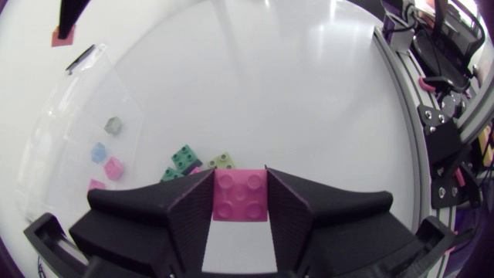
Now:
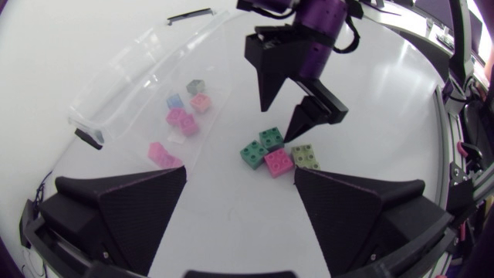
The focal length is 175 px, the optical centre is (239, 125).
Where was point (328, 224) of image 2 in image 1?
on the gripper
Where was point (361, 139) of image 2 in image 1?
[292, 120]
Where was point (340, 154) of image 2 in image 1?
[268, 148]
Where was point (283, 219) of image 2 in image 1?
[225, 242]
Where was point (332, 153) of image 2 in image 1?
[258, 151]
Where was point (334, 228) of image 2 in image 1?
on the gripper
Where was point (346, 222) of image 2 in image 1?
on the gripper
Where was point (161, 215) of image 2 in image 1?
on the gripper
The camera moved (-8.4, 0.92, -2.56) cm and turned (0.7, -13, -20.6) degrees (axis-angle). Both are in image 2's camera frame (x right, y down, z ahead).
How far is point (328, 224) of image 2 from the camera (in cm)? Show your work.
In image 1: it moves with the camera, so can't triangulate
Depth: about 6.4 cm
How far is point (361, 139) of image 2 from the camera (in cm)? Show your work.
In image 1: (292, 120)
Lens distortion: too large to triangulate
Depth: about 24.8 cm
